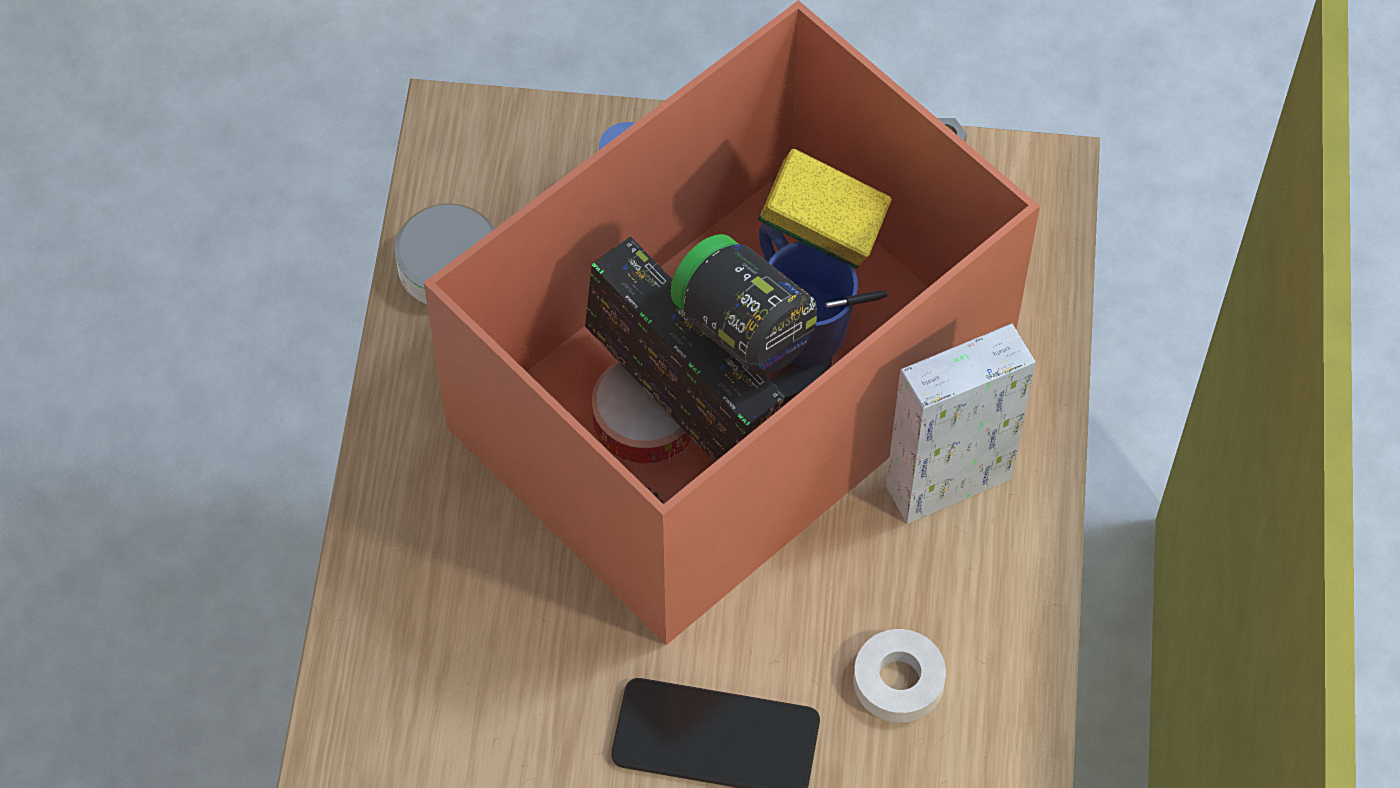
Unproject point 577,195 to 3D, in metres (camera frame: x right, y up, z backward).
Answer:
(-0.093, 0.150, -2.149)

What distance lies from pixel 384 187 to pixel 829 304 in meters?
1.148

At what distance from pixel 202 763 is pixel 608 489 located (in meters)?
0.996

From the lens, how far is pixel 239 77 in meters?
3.306

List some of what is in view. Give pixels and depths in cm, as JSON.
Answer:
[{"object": "jar", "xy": [744, 304], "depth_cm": 207.8}, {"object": "box", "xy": [958, 422], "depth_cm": 211.4}]

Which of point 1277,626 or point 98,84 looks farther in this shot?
point 98,84

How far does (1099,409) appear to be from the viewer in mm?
3089

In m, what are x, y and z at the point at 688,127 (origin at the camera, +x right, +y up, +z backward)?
(-0.009, 0.207, -2.206)

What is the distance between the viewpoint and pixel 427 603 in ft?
7.204

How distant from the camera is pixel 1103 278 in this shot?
10.406 ft

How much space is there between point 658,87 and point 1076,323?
108.4 cm

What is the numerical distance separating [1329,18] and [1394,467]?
96.8 cm

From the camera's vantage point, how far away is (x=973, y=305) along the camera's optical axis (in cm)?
215.7

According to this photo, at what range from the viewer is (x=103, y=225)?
320.6 centimetres

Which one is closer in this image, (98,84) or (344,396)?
(344,396)

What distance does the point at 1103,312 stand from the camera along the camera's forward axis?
3.150m

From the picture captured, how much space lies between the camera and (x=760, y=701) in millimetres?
2147

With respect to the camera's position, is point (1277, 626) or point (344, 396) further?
point (344, 396)
